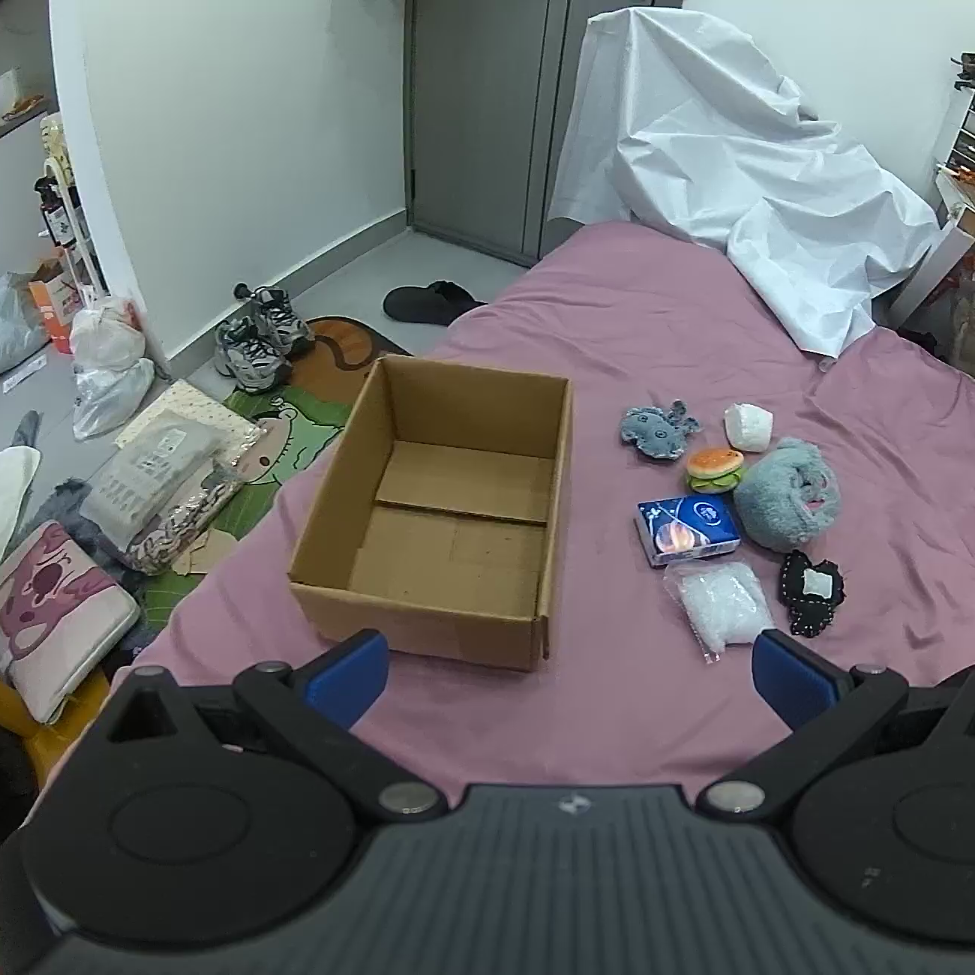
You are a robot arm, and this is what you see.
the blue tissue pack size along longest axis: 7.6 cm
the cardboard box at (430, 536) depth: 41.9 cm
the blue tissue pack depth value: 42.3 cm
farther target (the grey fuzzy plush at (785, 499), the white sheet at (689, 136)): the white sheet
